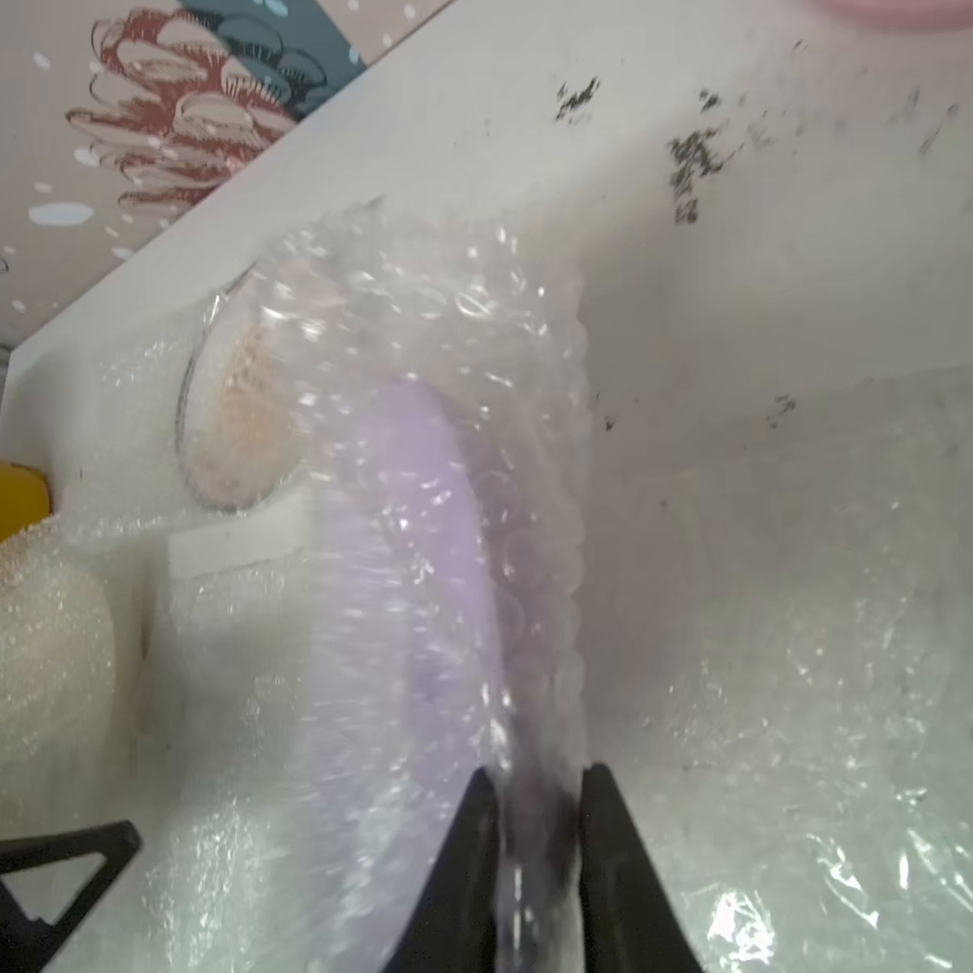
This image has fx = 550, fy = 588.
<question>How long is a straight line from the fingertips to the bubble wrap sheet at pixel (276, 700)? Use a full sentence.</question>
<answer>The bubble wrap sheet at pixel (276, 700) sits 291 mm from the gripper's fingertips.</answer>
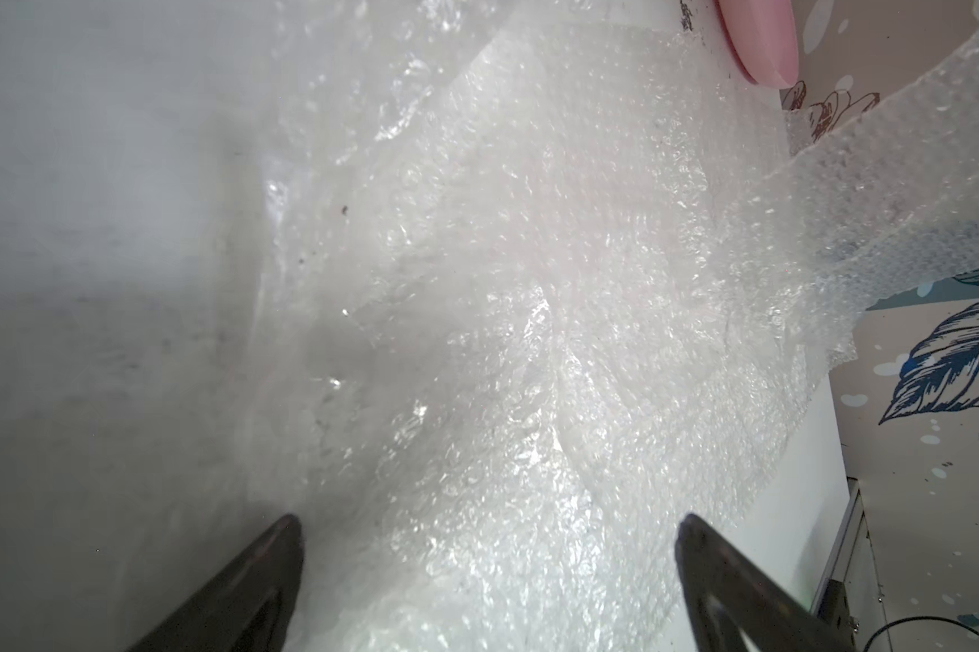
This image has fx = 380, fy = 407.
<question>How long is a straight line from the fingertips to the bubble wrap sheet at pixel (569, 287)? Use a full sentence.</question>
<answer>The bubble wrap sheet at pixel (569, 287) sits 107 mm from the gripper's fingertips.</answer>
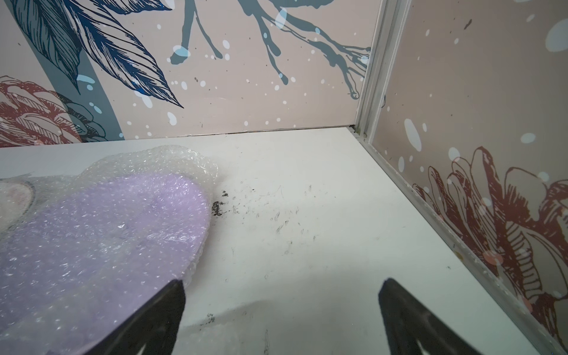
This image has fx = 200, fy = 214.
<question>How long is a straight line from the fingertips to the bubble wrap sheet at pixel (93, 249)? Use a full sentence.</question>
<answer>The bubble wrap sheet at pixel (93, 249) sits 213 mm from the gripper's fingertips.</answer>
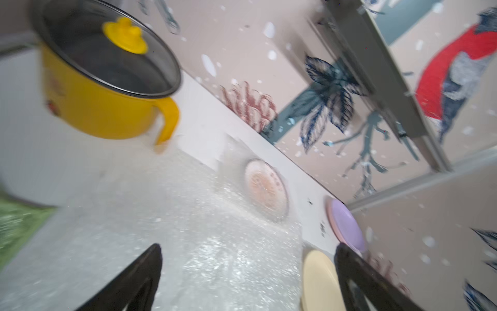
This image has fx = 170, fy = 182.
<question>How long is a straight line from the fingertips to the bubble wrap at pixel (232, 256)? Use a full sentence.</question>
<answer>The bubble wrap at pixel (232, 256) sits 278 mm from the gripper's fingertips.</answer>
